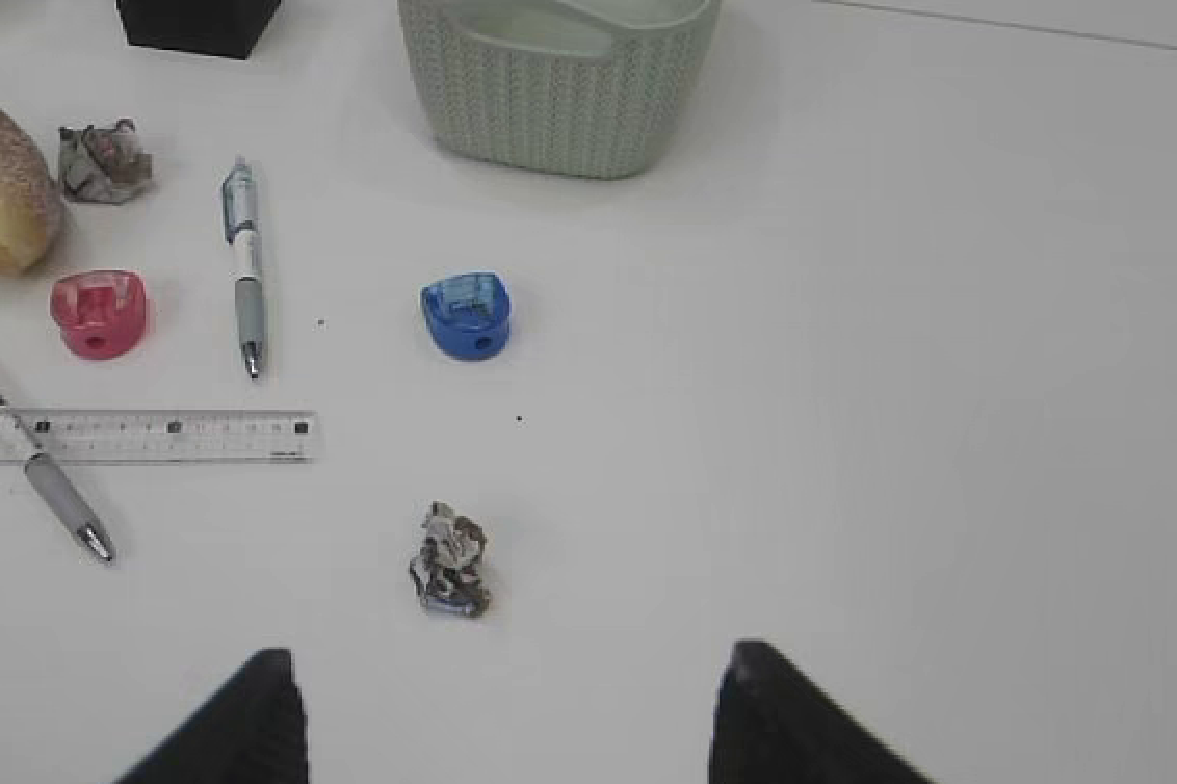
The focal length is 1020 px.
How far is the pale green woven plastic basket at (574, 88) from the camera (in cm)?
49.7
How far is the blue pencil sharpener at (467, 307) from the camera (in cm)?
46.8
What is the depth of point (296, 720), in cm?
10.7
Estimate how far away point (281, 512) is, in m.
0.40
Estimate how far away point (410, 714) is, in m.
0.35
